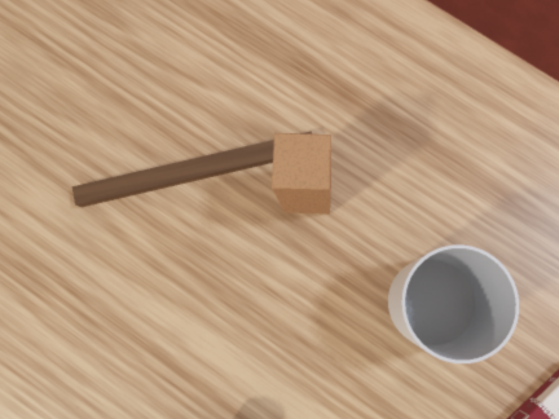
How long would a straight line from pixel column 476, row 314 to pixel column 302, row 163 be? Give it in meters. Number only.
0.182
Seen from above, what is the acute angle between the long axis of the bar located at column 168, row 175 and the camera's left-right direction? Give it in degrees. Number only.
13
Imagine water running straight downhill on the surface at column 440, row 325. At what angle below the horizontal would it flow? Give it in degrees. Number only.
0
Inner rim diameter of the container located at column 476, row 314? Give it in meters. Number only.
0.067
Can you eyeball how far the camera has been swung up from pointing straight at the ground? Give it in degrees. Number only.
11
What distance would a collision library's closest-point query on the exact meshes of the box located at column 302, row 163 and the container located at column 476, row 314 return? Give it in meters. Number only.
0.070
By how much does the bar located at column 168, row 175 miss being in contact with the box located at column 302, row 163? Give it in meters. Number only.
0.008
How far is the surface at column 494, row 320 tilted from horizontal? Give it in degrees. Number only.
89
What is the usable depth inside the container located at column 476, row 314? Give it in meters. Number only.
0.093
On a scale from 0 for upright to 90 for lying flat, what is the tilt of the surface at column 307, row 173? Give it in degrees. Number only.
90
